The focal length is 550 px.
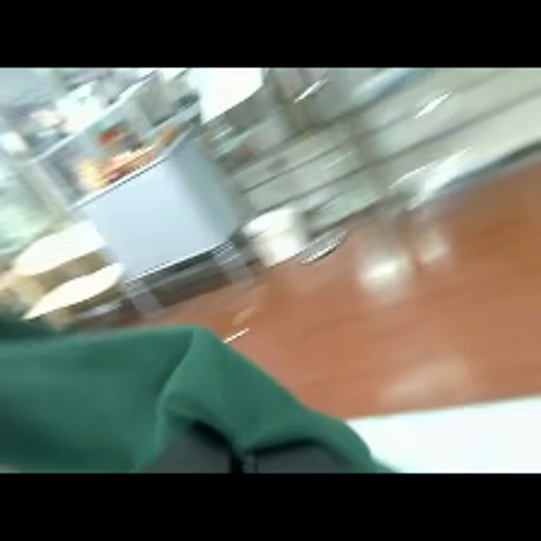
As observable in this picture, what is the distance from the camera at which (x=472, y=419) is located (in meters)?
0.710

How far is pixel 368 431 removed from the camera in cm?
79.2

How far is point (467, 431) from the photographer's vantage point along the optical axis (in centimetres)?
69.5

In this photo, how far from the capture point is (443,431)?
716mm
